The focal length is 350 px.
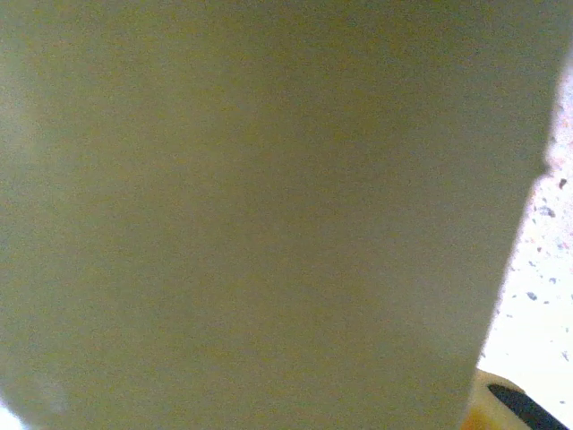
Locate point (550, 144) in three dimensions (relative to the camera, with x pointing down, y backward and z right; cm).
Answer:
(-2.6, -12.0, 9.1)

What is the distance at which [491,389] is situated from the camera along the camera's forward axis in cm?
6.1

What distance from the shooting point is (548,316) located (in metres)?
0.14

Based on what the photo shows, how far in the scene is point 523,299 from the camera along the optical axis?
5.67 inches

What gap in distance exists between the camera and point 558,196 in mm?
122

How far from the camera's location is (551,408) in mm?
146

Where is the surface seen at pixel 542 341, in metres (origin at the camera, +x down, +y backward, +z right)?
(0.050, -0.142, 0.104)

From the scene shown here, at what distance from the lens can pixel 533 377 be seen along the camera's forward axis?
15.0 centimetres

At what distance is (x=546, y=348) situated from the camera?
141 millimetres

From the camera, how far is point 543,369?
145 millimetres

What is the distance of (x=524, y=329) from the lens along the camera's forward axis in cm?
14.7
